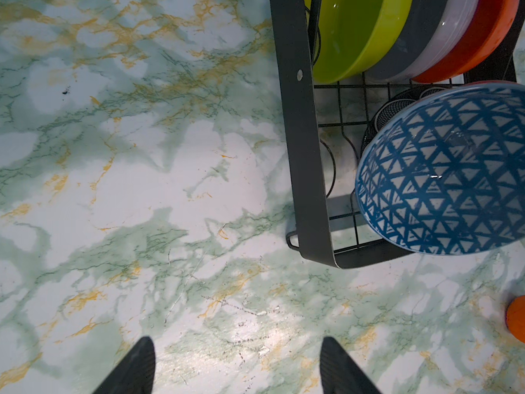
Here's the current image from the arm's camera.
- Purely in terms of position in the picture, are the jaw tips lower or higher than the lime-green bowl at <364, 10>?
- The jaw tips are lower in the picture.
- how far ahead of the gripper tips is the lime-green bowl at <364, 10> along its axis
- 7.8 in more.
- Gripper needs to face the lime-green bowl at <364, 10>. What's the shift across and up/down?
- Adjust 4.3 in right and 4.9 in up.
